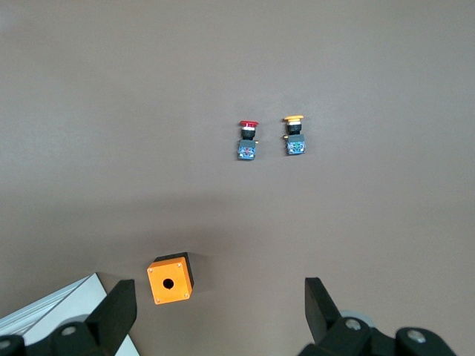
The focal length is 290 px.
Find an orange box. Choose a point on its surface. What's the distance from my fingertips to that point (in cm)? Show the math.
Where the fingertips would meet: pixel (220, 283), depth ≈ 16.4 cm
Orange box: pixel (171, 277), depth ≈ 56.8 cm
Ahead = object depth - fingertip depth = 56.8 - 16.4 = 40.4 cm
Right of the fingertips ≈ -12.4 cm
Down from the fingertips ≈ 13.6 cm
Total distance = sqrt(ahead^2 + right^2 + down^2) = sqrt(40.4^2 + (-12.4)^2 + 13.6^2) = 44.4 cm
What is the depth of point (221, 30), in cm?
58.0
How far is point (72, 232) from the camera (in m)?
0.63
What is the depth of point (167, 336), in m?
0.65
